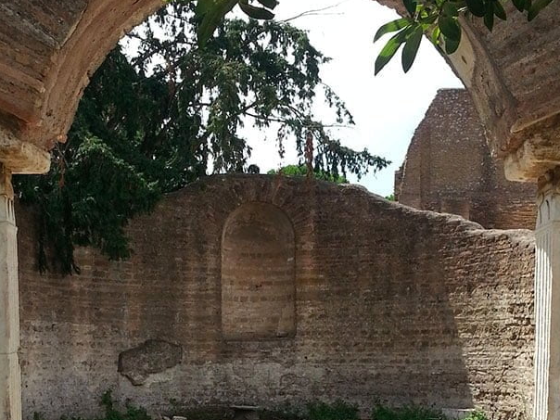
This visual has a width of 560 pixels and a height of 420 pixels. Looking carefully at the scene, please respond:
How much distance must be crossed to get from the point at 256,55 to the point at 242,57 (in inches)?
13.3

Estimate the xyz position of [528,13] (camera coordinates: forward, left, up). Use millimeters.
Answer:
(2306, -793, 626)

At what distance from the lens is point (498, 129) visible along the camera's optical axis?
4.27 meters

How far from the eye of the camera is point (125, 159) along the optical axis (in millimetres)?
12949

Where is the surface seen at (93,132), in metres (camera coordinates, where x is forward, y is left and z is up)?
(12.57, 3.28, 1.37)

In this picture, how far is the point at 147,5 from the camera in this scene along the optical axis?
15.2 ft

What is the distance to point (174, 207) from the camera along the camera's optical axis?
44.8ft

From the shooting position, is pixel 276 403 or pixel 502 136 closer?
pixel 502 136

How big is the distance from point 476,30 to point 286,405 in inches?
414

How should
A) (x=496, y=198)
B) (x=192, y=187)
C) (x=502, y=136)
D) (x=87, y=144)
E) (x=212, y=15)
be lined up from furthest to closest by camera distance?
(x=496, y=198)
(x=192, y=187)
(x=87, y=144)
(x=502, y=136)
(x=212, y=15)

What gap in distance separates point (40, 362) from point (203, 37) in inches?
408

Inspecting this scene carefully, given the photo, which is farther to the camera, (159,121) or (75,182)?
(159,121)

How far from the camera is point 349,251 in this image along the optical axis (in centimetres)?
1362

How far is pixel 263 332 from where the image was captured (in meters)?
14.1

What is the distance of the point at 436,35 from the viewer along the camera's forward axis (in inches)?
120

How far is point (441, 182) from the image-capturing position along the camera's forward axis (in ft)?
60.8

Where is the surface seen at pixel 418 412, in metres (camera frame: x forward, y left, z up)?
(12.42, -2.39, -3.49)

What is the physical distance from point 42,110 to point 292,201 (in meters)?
10.2

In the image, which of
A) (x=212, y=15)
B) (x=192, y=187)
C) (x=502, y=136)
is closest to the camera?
(x=212, y=15)

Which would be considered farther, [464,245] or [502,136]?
[464,245]

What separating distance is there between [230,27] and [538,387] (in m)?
13.0

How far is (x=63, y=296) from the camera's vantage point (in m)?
12.2

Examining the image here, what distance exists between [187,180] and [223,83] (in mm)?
2009
